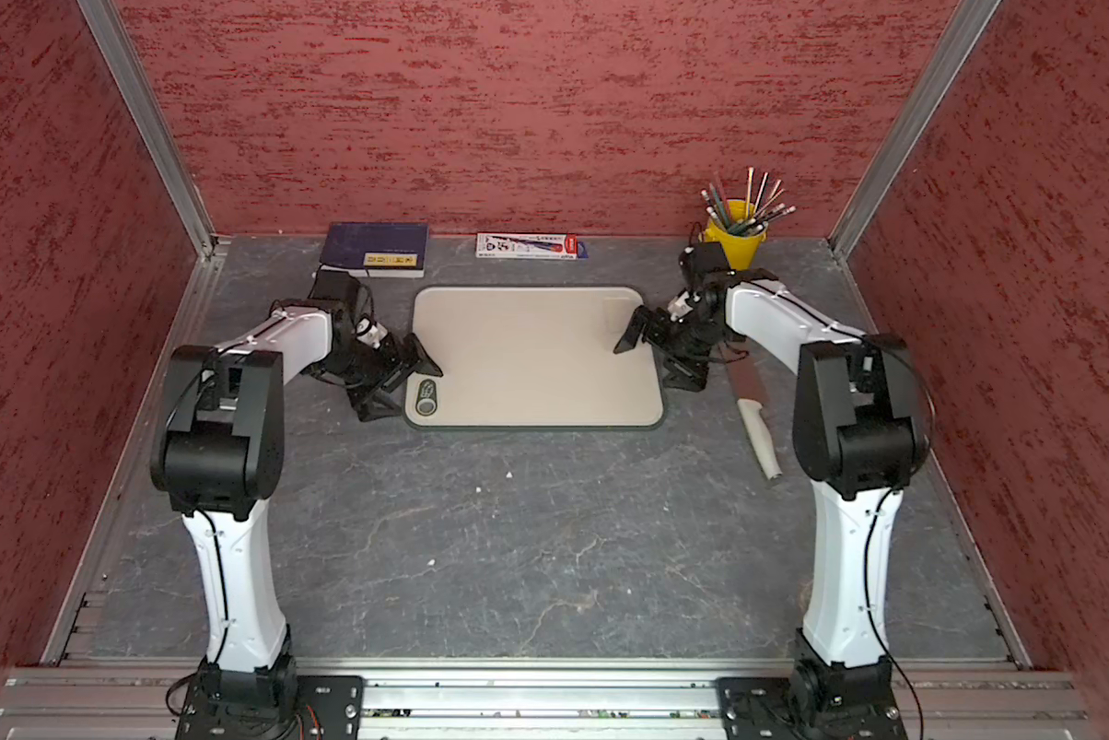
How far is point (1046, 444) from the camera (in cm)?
81.7
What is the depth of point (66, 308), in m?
0.877
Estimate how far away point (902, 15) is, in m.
0.942
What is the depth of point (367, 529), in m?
0.892
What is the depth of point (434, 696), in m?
0.768
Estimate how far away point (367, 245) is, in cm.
121.0
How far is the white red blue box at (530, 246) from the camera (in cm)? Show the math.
Edge pixels: (472, 246), (587, 246)
Actual span ≈ 21.1 cm
Span in pixels = 587 - 472 = 115 px
Focal length ≈ 670 px
Depth = focal length × actual span / span in pixels = 670 × 21.1 / 115 = 122.9 cm
